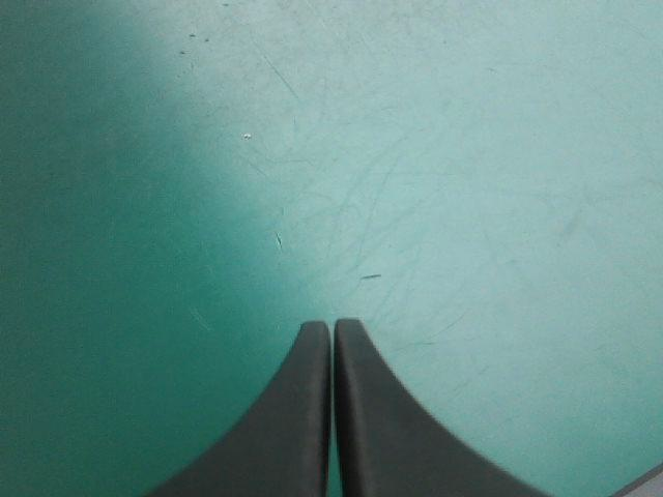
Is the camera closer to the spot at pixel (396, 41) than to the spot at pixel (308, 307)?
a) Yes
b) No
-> b)
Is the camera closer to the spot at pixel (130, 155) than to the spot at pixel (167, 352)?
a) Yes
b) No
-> b)
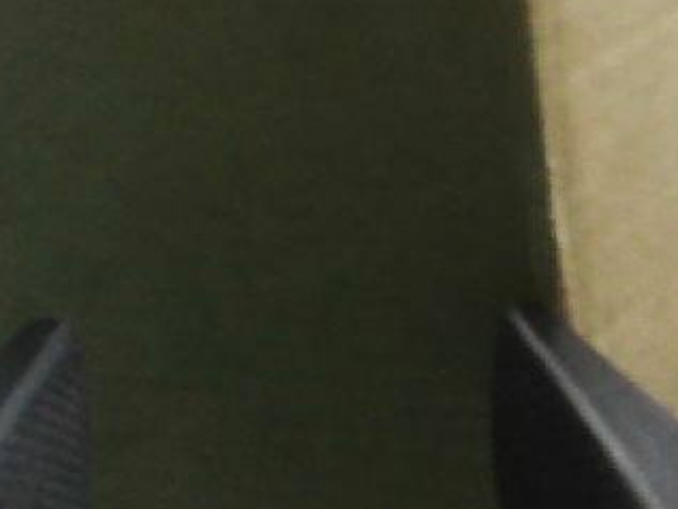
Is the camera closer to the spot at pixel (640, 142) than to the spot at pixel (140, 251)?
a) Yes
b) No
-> a)
